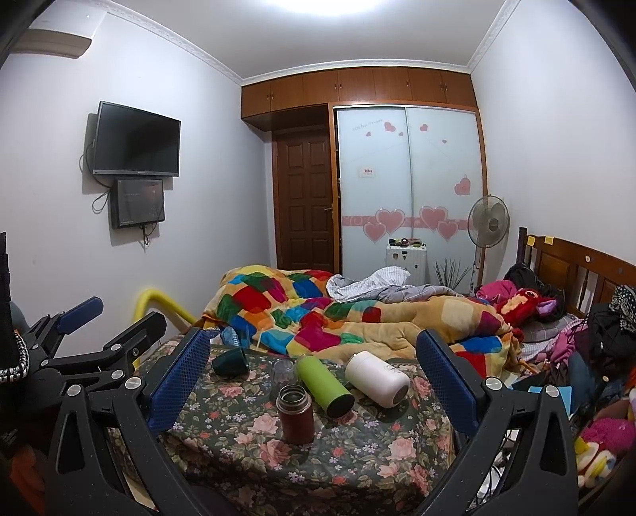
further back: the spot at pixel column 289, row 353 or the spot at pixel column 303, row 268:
the spot at pixel column 303, row 268
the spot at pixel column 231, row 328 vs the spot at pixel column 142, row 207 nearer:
the spot at pixel column 231, row 328
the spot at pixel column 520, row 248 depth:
1.23 m
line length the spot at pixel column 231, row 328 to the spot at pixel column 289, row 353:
0.28 m
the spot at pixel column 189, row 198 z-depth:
1.73 m
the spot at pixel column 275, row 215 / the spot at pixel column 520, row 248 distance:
2.76 m
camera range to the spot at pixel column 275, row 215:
3.16 m
